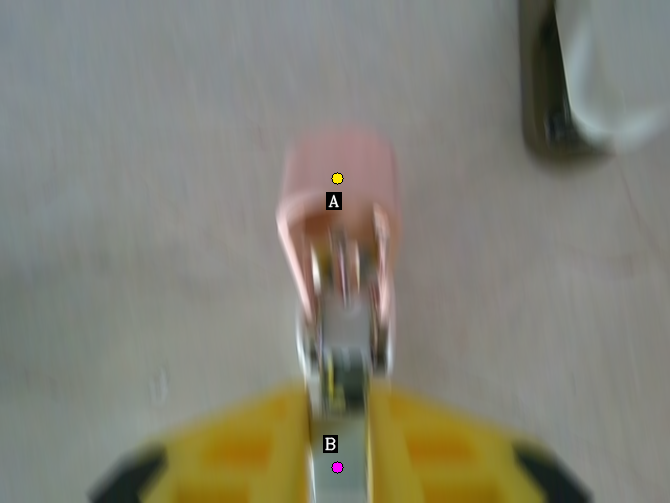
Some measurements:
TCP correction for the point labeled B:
Right by 0.0 cm and down by 1.9 cm.
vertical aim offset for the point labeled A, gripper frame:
Up by 5.4 cm.
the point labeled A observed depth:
6.6 cm.
